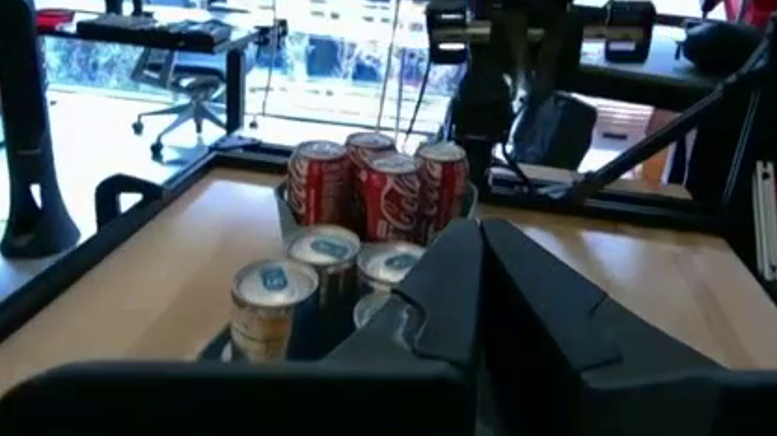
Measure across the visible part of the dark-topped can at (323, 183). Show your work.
Real size ≈ 6.4 cm
Edge pixels: (287, 183), (351, 183)
Size in pixels = 351 - 287 = 64 px
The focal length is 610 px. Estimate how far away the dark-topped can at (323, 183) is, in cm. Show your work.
Depth = focal length · real size / size in pixels = 610 · 6.4 / 64 = 61.0 cm
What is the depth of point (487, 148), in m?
0.838
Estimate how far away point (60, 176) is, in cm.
267.4
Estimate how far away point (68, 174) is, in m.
2.704
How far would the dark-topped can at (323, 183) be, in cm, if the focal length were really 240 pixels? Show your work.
Depth = focal length · real size / size in pixels = 240 · 6.4 / 64 = 24.0 cm
